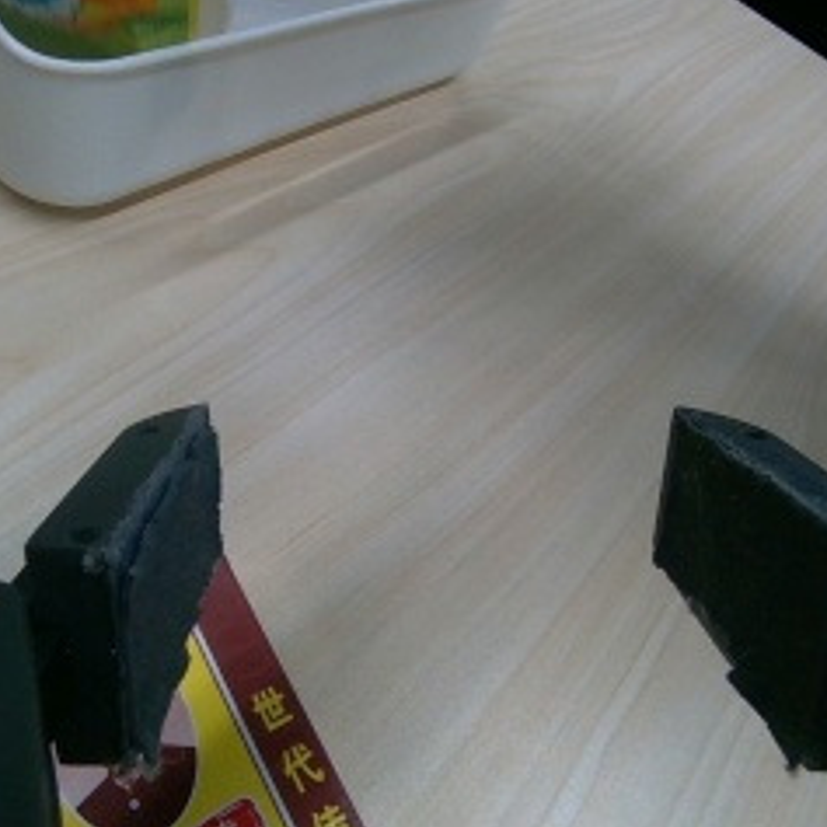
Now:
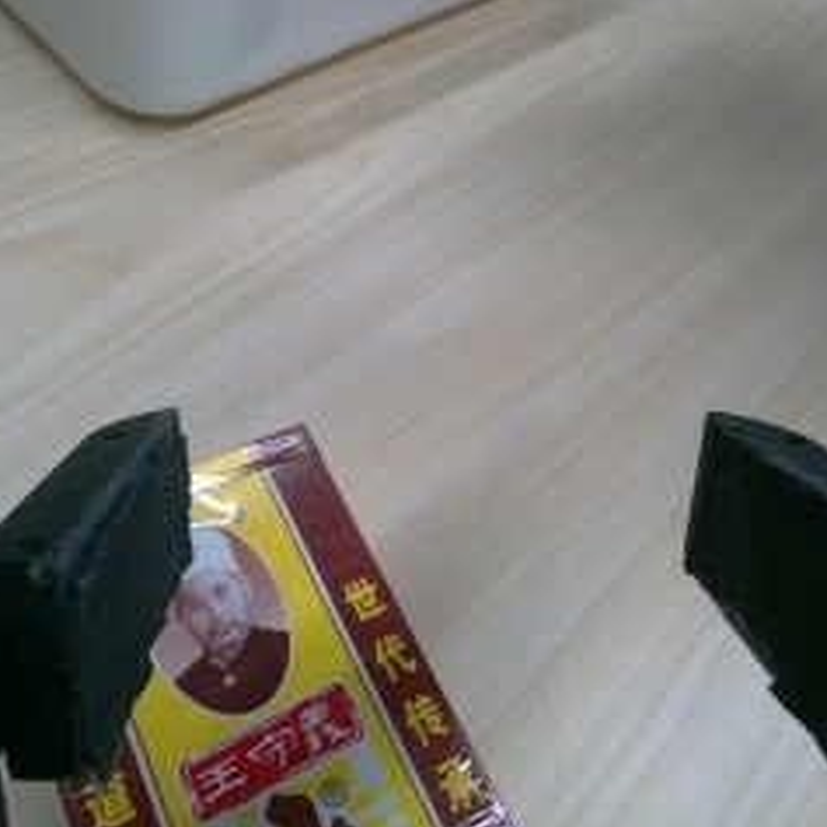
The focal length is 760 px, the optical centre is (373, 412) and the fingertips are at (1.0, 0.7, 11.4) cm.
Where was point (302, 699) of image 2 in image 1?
[209, 817]
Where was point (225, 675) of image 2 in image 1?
[131, 798]
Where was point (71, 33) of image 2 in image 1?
out of view
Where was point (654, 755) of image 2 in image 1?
out of view
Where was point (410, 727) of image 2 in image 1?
out of view
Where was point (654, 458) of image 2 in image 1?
[549, 547]
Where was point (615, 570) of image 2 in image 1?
[516, 659]
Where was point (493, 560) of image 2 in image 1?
[400, 654]
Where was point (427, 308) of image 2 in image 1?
[334, 404]
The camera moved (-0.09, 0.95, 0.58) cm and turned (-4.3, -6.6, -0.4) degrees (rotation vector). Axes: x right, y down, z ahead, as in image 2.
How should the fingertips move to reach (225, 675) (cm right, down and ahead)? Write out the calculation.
In image 1: (131, 798)
Lens distortion: small
Without the rotation = (131, 798) rotated by (4.3, 6.6, 0.4) degrees = (228, 718)
Shift in y = 718 - 675 = 43 px
Pixels from centre = 718 - 412 = 306 px
Depth = (focal length × move down - pixels from centre × move ahead) / shift = (760 × 0.95 - 306 × 0.58) / 43 = (722 - 177.48) / 43 = 544.52 / 43 = 12.7 cm
Right of the camera = (x - centre x) × depth / focal length = (225 - 373) × 12.7 / 760 = -2.5 cm
Down from the camera = (y - centre y) × depth / focal length = (675 - 412) × 12.7 / 760 = 4.4 cm
From the fingertips = (right, down, depth) - fingertips = (-2.5, 4.4, 12.7) - (1.0, 0.7, 11.4) = (-3.5, 3.7, 1.3) cm
Would the fingertips close on that exact spot? no
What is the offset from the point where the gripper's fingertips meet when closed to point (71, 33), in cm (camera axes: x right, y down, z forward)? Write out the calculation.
In image 1: out of view, so can't triangulate
Depth by eye ≈ 19.1 cm
Right of the camera = (x - centre x) × depth / focal length = (71 - 373) × 19.1 / 760 = -7.6 cm
Down from the camera = (y - centre y) × depth / focal length = (33 - 412) × 19.1 / 760 = -9.5 cm
From the fingertips = (right, down, depth) - fingertips = (-7.6, -9.5, 19.1) - (1.0, 0.7, 11.4) = (-8.6, -10.2, 7.7) cm
Would the fingertips close on that exact spot? no
